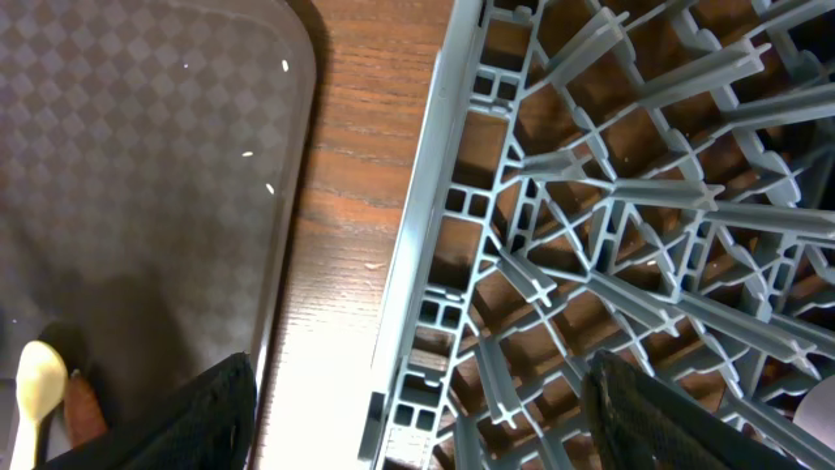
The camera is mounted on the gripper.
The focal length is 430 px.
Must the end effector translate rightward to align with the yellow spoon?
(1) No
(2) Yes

1

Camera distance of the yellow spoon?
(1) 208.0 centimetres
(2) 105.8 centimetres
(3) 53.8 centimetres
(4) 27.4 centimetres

4

